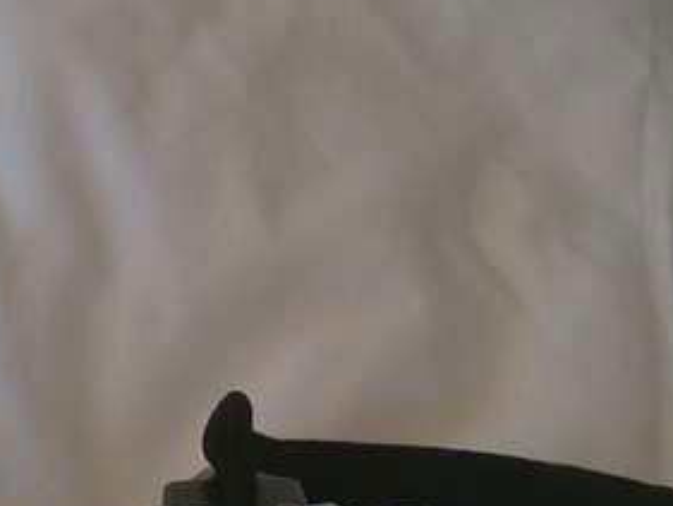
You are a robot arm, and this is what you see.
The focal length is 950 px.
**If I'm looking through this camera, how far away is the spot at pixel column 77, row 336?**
roughly 24.5 cm

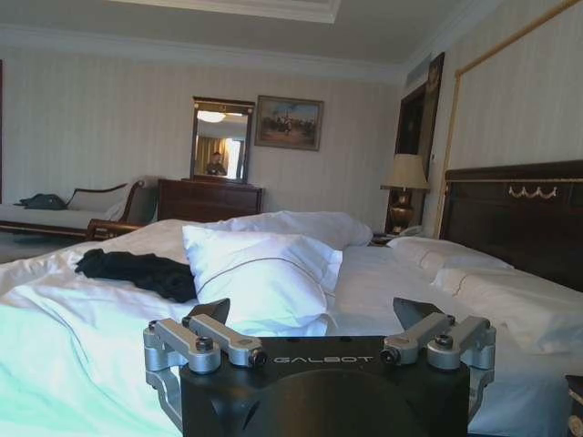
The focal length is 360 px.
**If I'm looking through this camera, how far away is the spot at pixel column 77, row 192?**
roughly 412.3 cm

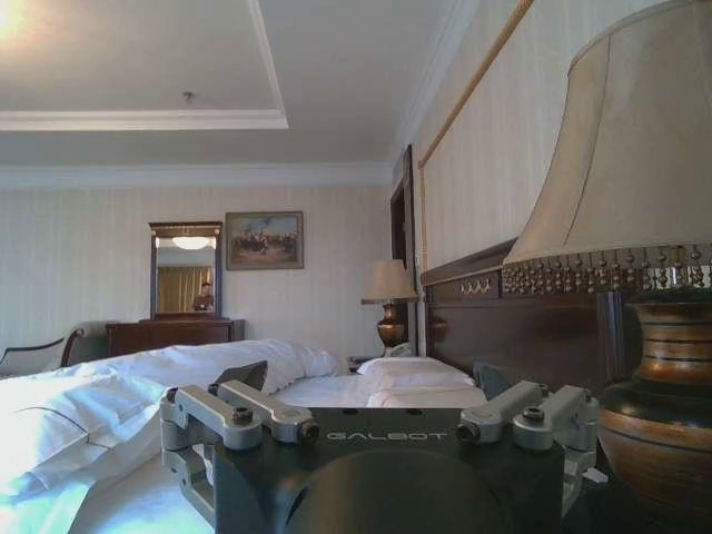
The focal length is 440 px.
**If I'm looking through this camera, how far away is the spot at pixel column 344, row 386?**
roughly 212.5 cm

